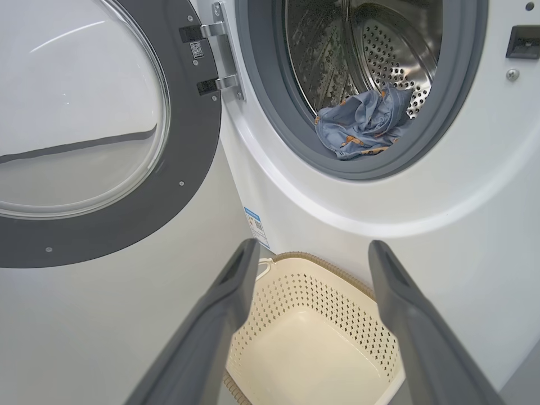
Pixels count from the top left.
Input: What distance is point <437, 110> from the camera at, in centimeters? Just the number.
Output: 22.6
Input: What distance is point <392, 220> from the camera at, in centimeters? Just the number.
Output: 33.0
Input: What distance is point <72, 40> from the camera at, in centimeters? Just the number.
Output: 35.2
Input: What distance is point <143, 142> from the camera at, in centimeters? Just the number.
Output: 44.2
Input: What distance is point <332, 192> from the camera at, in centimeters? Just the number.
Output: 40.4
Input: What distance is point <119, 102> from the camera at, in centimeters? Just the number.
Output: 40.3
